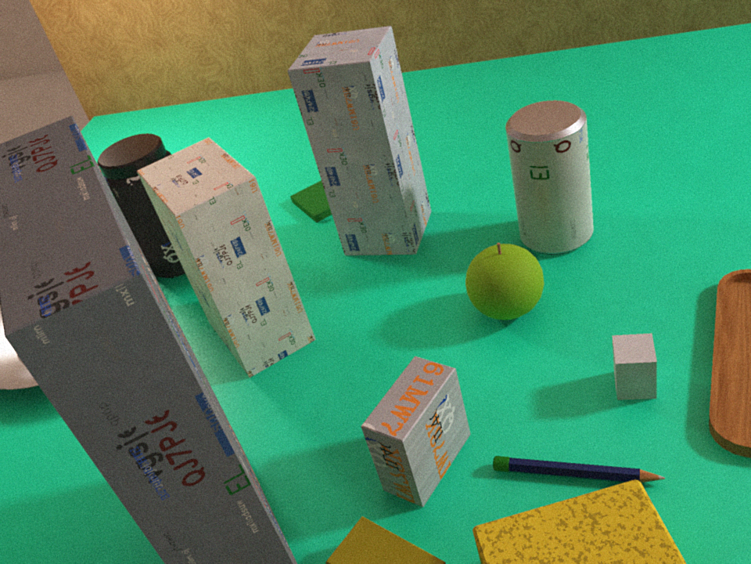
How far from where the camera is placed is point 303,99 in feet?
2.161

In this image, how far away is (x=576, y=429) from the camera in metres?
0.538

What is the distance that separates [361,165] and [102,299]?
433mm

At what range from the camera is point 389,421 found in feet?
1.605

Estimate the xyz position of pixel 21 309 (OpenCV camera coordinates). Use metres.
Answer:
(-0.128, 0.010, 0.278)

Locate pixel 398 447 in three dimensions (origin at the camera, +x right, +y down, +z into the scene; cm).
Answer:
(1.4, 10.4, 48.2)

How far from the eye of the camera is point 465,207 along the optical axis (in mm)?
783

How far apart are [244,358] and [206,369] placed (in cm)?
5.4

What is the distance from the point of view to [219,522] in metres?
0.358

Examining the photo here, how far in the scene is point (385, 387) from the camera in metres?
0.611

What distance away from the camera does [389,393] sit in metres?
0.508

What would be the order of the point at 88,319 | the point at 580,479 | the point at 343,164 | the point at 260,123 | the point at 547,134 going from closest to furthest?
1. the point at 88,319
2. the point at 580,479
3. the point at 547,134
4. the point at 343,164
5. the point at 260,123

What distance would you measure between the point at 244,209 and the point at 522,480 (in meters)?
0.279

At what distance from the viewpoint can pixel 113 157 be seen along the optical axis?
73.5 cm

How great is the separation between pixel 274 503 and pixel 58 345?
30.3 cm

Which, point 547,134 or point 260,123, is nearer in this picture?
point 547,134

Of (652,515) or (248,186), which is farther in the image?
(248,186)
